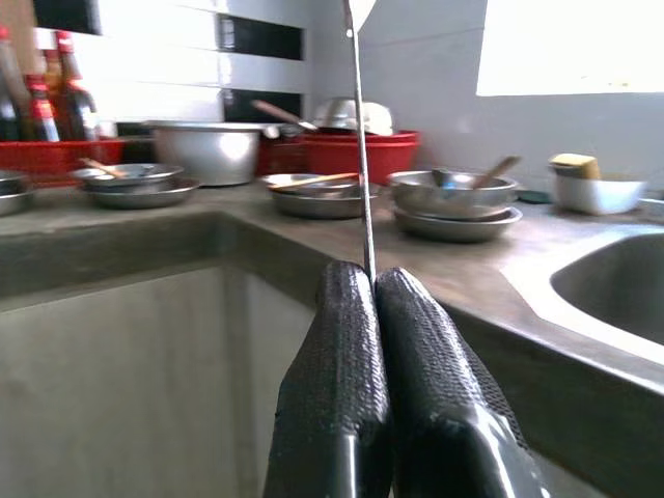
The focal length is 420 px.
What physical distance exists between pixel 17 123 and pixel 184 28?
18.11 inches

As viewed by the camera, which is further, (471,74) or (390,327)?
(471,74)

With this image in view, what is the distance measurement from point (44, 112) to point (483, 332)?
0.83 meters

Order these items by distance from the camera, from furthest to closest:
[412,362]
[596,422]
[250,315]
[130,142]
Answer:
[130,142]
[250,315]
[596,422]
[412,362]

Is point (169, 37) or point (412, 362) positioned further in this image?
point (169, 37)

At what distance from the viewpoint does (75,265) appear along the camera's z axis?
1.676 feet

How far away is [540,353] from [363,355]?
0.797 feet

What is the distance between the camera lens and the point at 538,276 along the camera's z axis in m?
0.38

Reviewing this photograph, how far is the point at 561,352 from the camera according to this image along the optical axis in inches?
10.00

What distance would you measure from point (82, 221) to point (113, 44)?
0.62m

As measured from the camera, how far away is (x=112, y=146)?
799 millimetres

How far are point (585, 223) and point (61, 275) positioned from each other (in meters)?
0.68

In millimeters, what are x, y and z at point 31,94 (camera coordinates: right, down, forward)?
(-533, -265, 750)

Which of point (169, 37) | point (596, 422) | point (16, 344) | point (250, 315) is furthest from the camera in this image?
point (169, 37)

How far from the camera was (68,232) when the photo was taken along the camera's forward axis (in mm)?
498

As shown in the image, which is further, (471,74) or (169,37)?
(169,37)

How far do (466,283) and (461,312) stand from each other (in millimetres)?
53

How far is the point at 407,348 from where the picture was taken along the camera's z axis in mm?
68

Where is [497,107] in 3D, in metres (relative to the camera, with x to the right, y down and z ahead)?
(0.329, -0.272, 0.836)

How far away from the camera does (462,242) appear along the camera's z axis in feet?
1.56

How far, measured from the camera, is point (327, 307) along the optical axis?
7.6 centimetres

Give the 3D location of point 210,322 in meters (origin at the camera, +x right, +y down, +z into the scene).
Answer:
(-0.186, 0.119, 0.644)

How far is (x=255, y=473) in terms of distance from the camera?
0.78 meters
